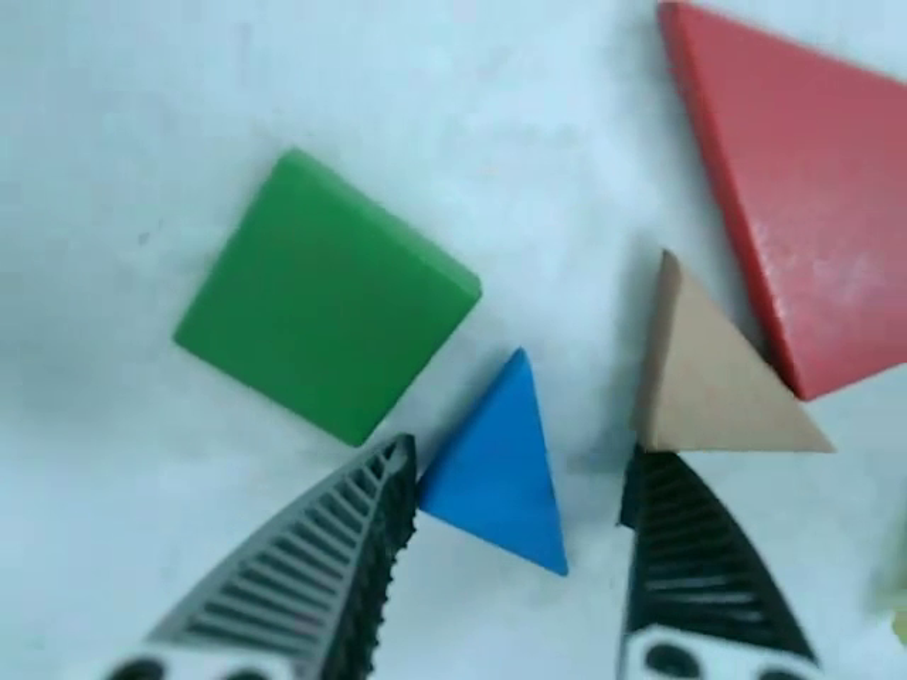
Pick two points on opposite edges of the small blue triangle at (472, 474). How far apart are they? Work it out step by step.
True size ≈ 2.4 cm
Edge pixels: (420, 485), (548, 460)
Size in pixels = √((548 − 420)² + (485 − 460)²) = 130 px
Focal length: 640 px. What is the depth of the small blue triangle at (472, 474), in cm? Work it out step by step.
Distance = focal length × true size / size in pixels = 640 × 2.4 / 130 = 11.8 cm
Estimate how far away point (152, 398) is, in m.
0.12
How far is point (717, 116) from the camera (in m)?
0.10
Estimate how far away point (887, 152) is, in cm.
9.8
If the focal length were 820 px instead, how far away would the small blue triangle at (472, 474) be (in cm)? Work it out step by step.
Distance = focal length × true size / size in pixels = 820 × 2.4 / 130 = 15.1 cm
